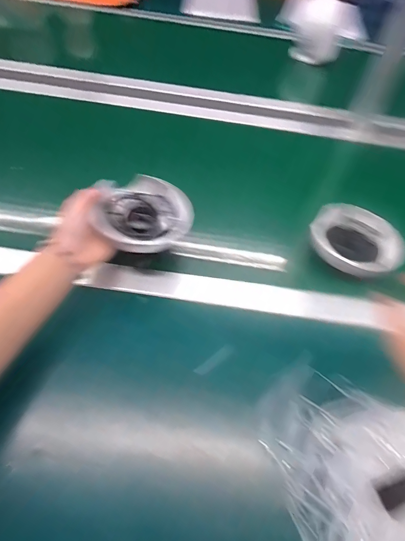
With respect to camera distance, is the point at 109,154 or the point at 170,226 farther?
the point at 109,154

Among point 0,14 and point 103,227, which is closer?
point 103,227

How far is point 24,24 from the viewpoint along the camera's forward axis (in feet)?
3.798

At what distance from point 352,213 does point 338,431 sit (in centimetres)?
30.9

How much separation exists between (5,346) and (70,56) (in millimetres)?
1439

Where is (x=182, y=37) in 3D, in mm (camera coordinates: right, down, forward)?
(-88, -1031, 1473)

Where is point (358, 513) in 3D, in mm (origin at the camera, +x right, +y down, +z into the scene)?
(144, 224, 293)

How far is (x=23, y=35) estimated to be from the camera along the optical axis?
119.1 cm

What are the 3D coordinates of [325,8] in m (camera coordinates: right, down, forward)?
(0.321, -0.675, 0.851)

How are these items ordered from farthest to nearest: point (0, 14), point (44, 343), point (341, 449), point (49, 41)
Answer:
point (49, 41)
point (0, 14)
point (44, 343)
point (341, 449)

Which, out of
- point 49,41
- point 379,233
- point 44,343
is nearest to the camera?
point 44,343

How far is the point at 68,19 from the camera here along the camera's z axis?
1.218m

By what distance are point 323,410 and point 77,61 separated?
1587 mm

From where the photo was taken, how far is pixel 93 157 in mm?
958

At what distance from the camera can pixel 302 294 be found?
1.494 ft

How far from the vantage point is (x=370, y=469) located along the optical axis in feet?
1.018

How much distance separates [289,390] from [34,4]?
141.9 cm

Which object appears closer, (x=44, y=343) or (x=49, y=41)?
(x=44, y=343)

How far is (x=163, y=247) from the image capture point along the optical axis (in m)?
0.419

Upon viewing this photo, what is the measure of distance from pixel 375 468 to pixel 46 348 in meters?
0.372

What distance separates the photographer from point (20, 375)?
0.370 m

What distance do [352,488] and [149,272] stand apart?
1.111 feet

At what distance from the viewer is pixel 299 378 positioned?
0.366 m
